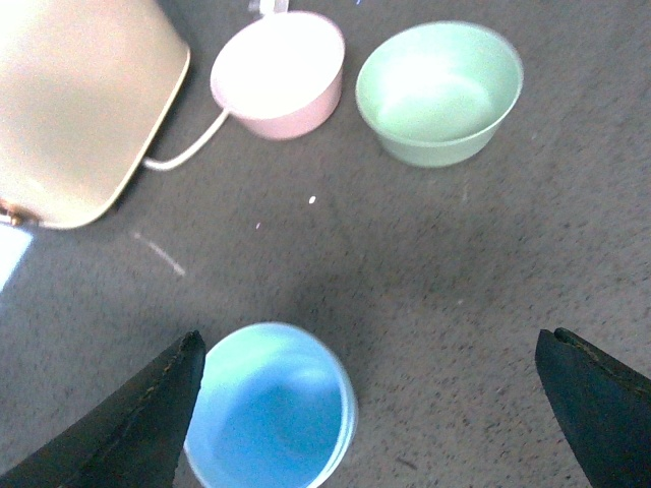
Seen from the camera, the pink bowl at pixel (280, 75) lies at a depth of 39.0 centimeters.
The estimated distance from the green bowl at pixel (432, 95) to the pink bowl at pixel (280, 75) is 14.7 centimeters.
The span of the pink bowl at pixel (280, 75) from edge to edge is 11.8 centimeters.
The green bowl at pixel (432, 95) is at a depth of 34.5 centimeters.
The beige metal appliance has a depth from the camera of 31.7 centimeters.
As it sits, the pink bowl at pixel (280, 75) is 4.8 centimeters tall.
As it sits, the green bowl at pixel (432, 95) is 4.7 centimeters tall.
